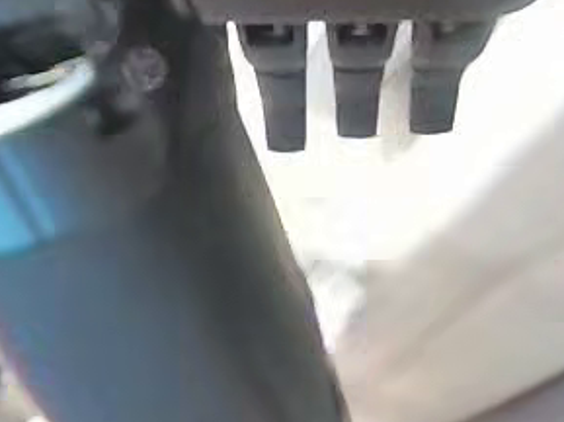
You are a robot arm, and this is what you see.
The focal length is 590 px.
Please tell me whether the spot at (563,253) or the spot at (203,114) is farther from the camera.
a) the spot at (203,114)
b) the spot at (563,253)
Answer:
b) the spot at (563,253)
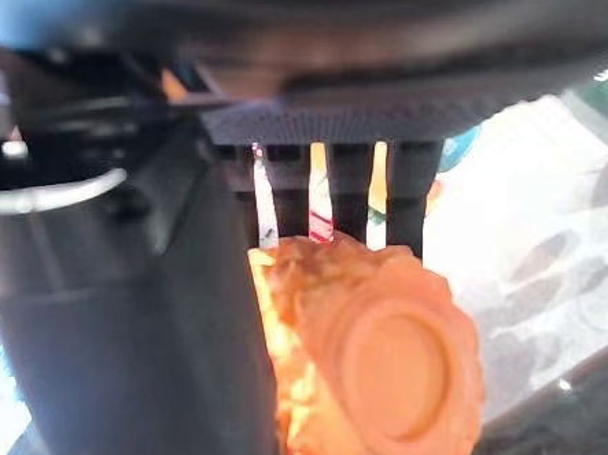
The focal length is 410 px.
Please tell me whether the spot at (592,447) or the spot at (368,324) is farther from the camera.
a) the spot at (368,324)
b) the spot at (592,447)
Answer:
b) the spot at (592,447)
